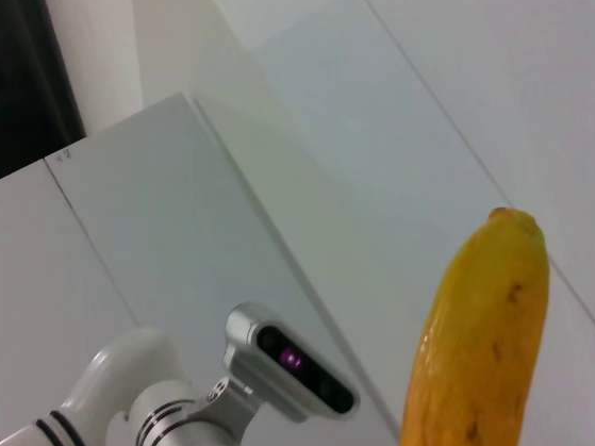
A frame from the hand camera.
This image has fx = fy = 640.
- pixel (511, 47) or pixel (137, 44) in front: pixel (511, 47)
- estimated depth of pixel (539, 416) (centimeters): 85.4
- 3D dist pixel (539, 416) to pixel (431, 121) (centimeters): 42.1
- more distant of pixel (210, 193) / pixel (431, 121): pixel (210, 193)
